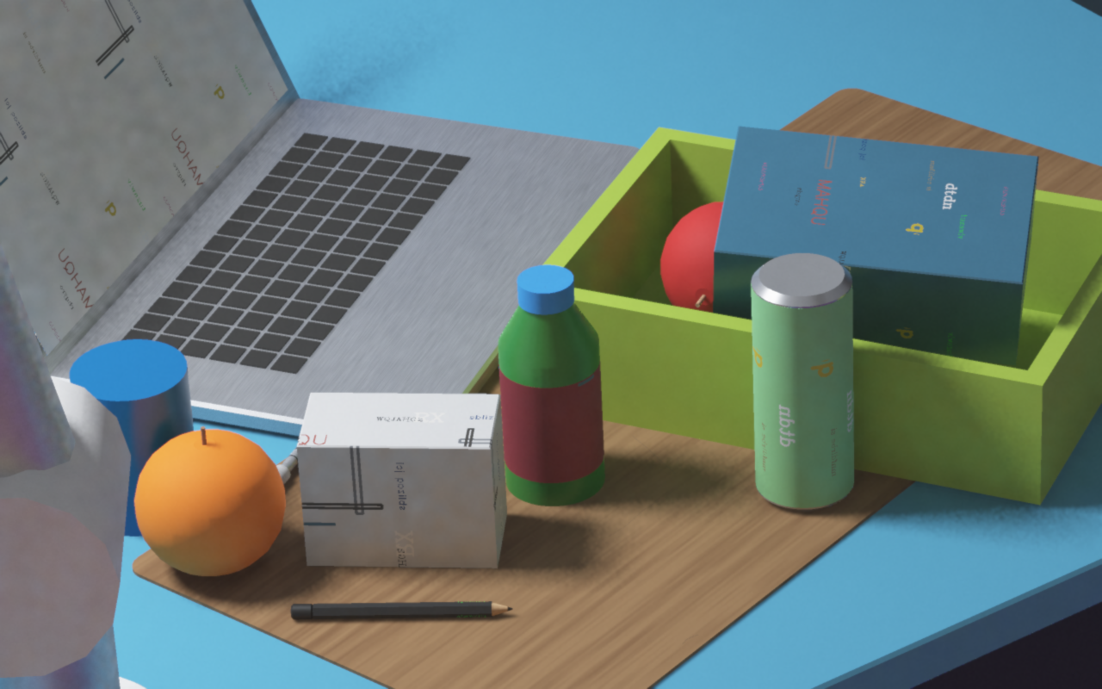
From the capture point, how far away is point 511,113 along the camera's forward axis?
2735 millimetres

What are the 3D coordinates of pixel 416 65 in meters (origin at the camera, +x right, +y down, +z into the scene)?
(-0.087, -0.179, 2.796)

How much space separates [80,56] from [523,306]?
390 mm

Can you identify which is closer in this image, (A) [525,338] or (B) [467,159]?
(A) [525,338]

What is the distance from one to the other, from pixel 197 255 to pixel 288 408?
0.607 ft

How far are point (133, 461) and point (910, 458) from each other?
1.369 feet

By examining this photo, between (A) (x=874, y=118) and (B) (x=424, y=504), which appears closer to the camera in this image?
(B) (x=424, y=504)

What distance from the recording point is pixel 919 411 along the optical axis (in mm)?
2325

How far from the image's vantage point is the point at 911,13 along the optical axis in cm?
283.0

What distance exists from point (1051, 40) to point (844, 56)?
13.4 centimetres

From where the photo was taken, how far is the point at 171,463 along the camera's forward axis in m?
2.267

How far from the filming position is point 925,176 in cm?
237.8

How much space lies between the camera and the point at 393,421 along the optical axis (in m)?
2.280

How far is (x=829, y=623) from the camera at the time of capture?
2.241 meters

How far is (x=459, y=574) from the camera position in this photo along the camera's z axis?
2291mm

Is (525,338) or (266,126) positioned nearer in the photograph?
(525,338)

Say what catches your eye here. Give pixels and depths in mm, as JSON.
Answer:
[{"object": "box", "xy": [403, 480], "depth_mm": 2269}, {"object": "pencil", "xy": [397, 610], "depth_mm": 2254}]

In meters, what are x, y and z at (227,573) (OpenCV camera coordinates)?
(-0.170, 0.120, 2.285)
